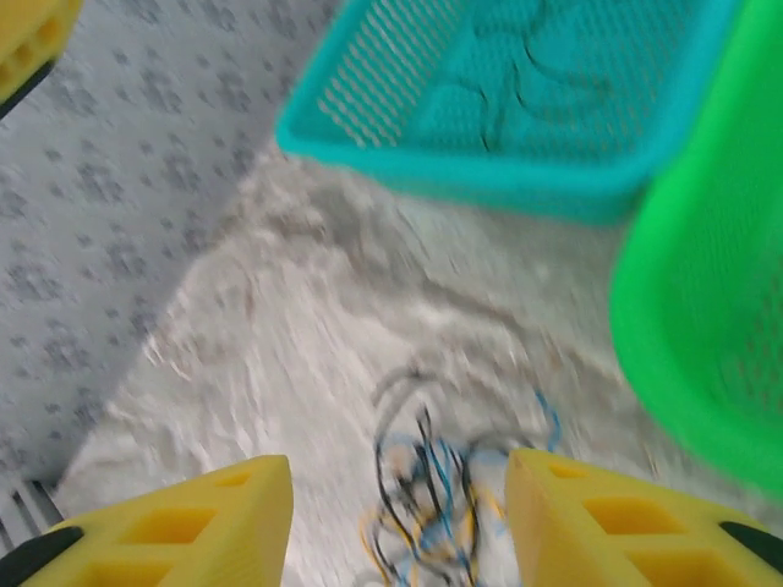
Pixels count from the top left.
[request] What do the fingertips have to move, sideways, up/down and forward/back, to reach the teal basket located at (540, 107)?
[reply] right: 4.5 inches; up: 1.8 inches; forward: 12.8 inches
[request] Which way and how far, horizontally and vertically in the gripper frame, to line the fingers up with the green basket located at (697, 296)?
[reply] right: 5.5 inches; down: 0.9 inches
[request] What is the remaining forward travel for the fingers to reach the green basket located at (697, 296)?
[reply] ~5.0 inches
